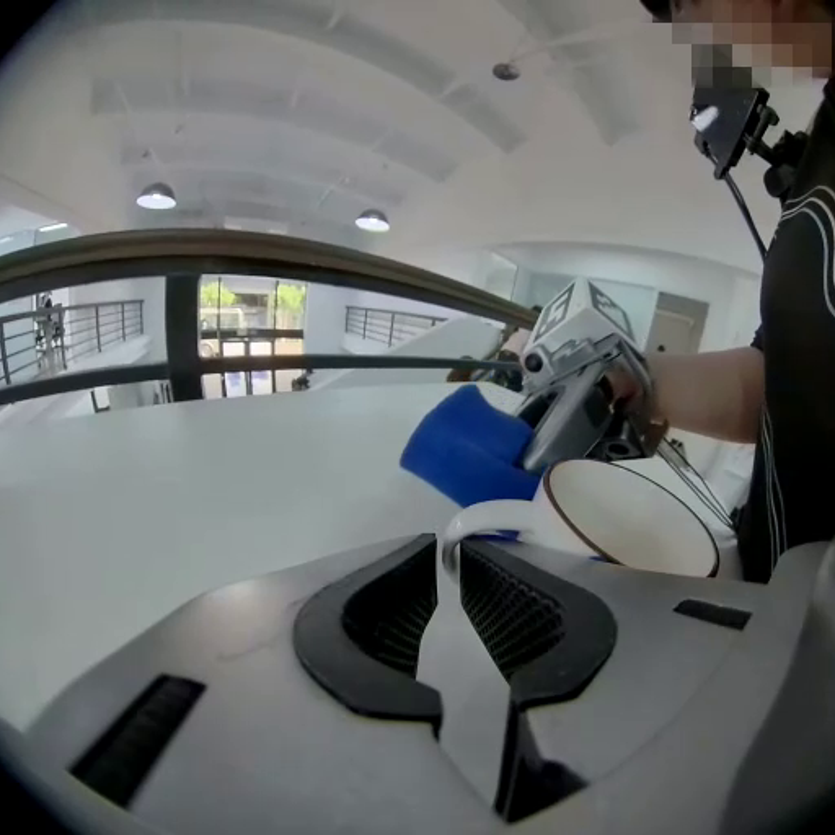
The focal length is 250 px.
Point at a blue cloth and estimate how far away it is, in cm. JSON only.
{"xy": [467, 444], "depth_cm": 12.5}
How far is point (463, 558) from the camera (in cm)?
9.8
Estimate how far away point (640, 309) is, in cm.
336.9
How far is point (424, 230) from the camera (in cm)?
388.3
